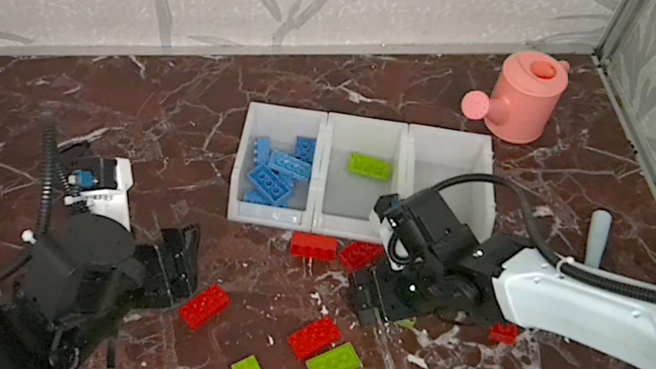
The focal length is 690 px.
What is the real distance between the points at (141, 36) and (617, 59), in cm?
86.5
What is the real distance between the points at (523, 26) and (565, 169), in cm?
29.9
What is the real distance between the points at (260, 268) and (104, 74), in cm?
46.2
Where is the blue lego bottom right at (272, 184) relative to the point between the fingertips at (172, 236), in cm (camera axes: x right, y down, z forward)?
11.2, -2.6, 27.8
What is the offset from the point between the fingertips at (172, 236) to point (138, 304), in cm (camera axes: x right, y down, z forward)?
-1.7, 4.0, -10.7
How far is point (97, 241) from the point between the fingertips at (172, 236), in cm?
20.6
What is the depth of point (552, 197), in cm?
104.1
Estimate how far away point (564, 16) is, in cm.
122.4
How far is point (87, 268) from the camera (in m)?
0.494
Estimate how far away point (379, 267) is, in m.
0.813
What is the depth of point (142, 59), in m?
1.223
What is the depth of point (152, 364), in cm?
87.9
